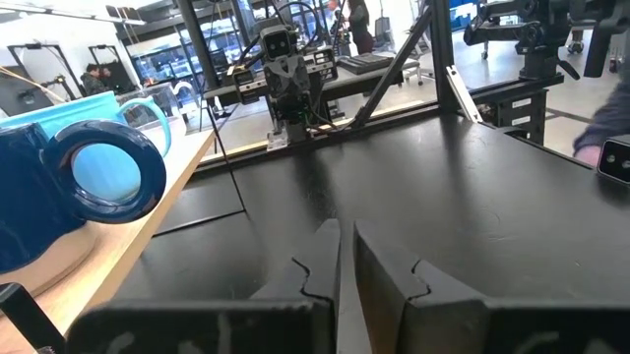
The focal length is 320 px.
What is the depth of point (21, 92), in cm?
391.3
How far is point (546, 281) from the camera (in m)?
0.273
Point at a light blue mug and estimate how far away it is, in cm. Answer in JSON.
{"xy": [105, 170], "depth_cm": 22.7}
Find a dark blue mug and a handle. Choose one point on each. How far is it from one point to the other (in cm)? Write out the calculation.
Dark blue mug: at (46, 206), depth ≈ 17.5 cm
Handle: at (86, 133), depth ≈ 17.5 cm
Gap in the image plane ≈ 4.6 cm
Depth gap = 17.5 - 17.5 = 0.0 cm
Distance = √(gap in the image plane² + depth gap²) = √(4.6² + 0.0²) = 4.6 cm
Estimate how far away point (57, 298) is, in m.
0.167
